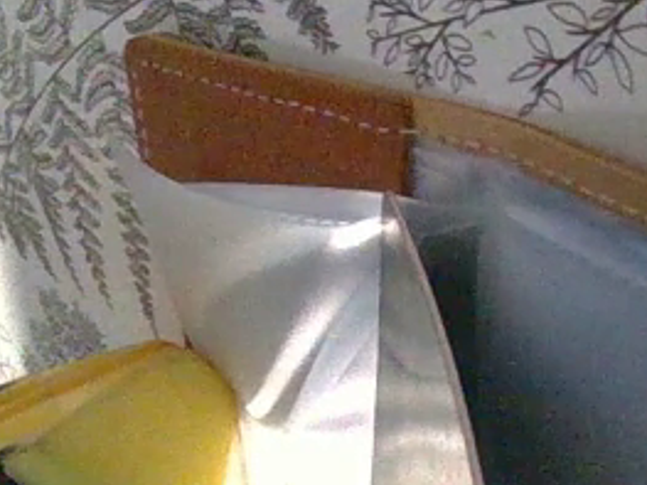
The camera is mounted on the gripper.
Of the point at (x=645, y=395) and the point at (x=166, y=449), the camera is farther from the point at (x=166, y=449).
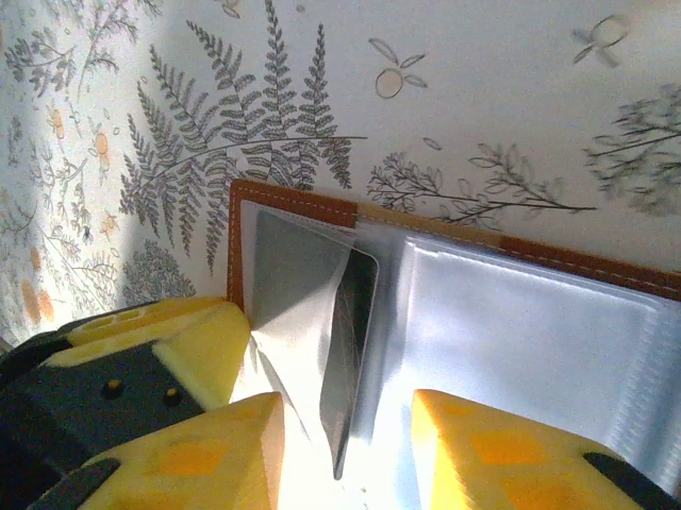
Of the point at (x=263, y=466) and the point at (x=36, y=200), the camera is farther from the point at (x=36, y=200).
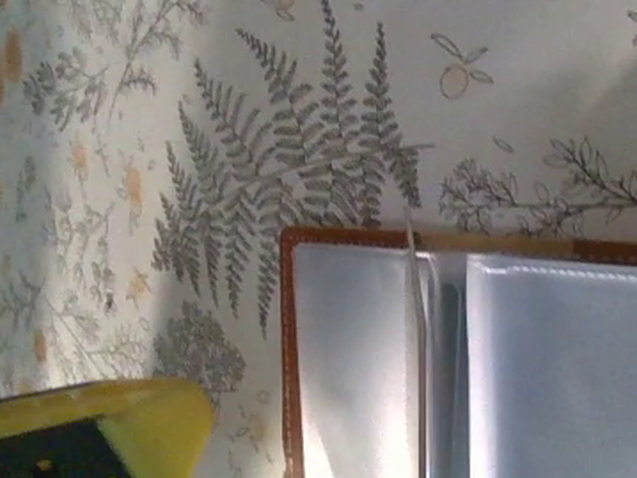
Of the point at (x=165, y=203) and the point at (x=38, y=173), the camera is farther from the point at (x=38, y=173).
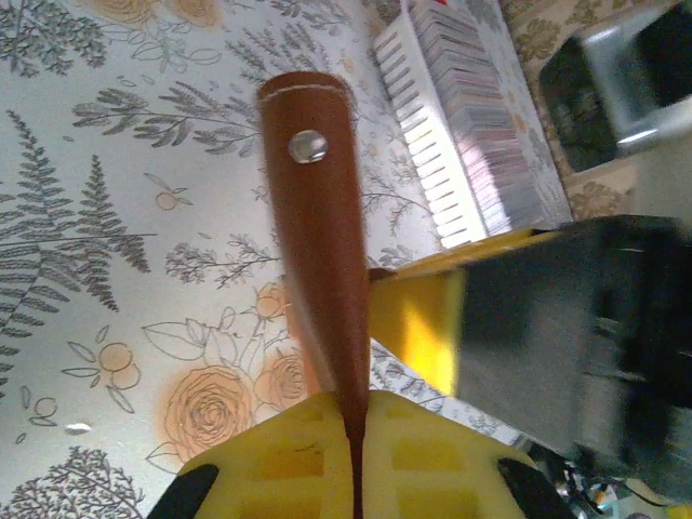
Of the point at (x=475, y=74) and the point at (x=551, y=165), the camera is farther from the point at (x=551, y=165).
